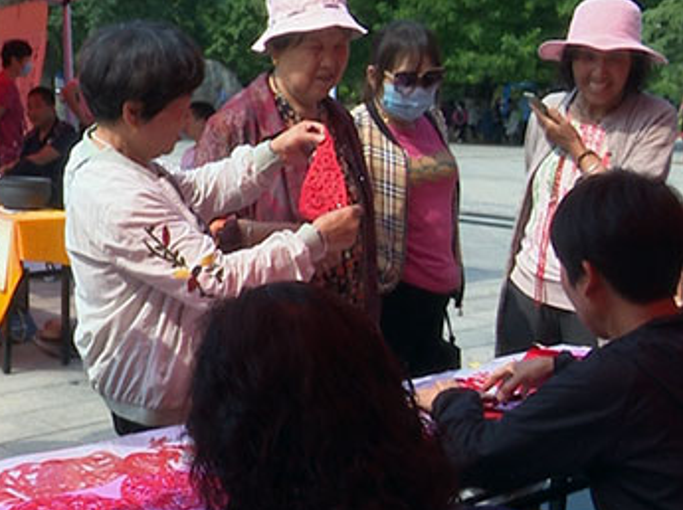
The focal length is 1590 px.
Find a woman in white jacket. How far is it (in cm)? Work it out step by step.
Location: (165, 224)
Edge pixels: (165, 26), (165, 422)
Size in the image = 422 - 26 = 396 px
Actual size ≈ 68.5 cm
Depth = focal length × actual size / size in the image = 1590 × 68.5 / 396 = 275.0 cm
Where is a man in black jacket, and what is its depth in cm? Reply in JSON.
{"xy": [646, 420], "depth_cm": 233.4}
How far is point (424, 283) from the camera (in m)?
3.890
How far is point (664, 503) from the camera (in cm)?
235.2
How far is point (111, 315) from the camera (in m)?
2.790
